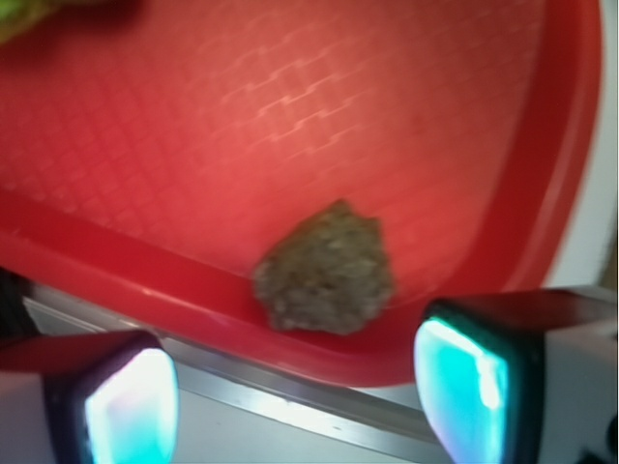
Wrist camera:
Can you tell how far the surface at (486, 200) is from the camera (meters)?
The surface at (486, 200) sits about 0.108 meters away.
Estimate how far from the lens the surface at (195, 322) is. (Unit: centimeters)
Maybe 9.3 centimeters.
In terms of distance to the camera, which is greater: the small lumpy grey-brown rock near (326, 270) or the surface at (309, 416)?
The surface at (309, 416) is farther.
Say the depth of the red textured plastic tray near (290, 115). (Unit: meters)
Its depth is about 0.102 meters.
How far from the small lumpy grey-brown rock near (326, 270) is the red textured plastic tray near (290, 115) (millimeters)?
Looks like 51 millimeters.
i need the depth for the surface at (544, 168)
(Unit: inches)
That's 3.8 inches.
